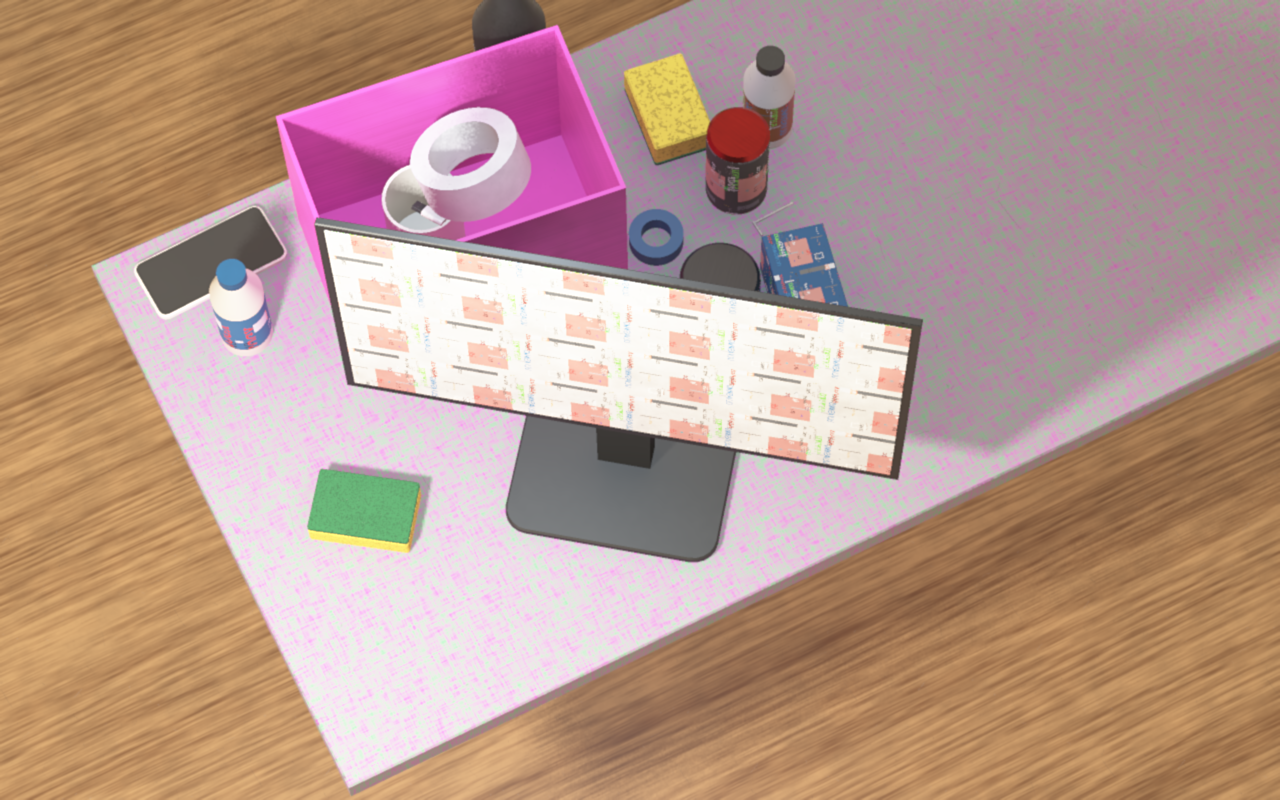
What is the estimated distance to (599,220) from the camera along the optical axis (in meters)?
3.38

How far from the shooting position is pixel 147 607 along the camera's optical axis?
4254mm

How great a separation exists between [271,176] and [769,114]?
116.1cm

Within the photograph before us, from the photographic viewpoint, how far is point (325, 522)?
3.40 metres

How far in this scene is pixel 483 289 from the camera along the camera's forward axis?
311.1 centimetres

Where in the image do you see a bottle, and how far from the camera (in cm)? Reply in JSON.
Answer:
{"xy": [771, 92], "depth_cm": 350.6}

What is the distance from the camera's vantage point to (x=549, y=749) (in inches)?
164.19

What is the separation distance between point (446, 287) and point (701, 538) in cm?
44.6

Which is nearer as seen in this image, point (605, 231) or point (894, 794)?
point (605, 231)

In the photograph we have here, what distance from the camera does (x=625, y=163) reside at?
141.72 inches

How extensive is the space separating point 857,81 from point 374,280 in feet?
2.41

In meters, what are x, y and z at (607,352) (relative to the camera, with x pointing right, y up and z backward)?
(-0.031, 0.045, -3.183)

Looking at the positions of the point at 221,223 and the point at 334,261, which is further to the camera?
the point at 221,223

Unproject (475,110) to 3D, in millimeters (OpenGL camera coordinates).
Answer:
(-168, 296, -3446)

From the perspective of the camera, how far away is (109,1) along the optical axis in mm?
4630

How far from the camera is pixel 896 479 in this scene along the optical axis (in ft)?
10.89

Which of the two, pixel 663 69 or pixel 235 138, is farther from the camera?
pixel 235 138

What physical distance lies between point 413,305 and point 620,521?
37.7 centimetres
